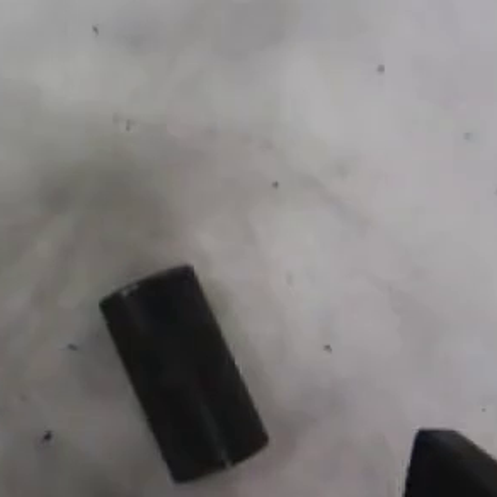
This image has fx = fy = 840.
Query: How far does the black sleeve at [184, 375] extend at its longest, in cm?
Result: 3.5
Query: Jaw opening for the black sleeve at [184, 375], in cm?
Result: 1.8
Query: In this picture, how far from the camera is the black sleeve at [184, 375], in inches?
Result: 5.5
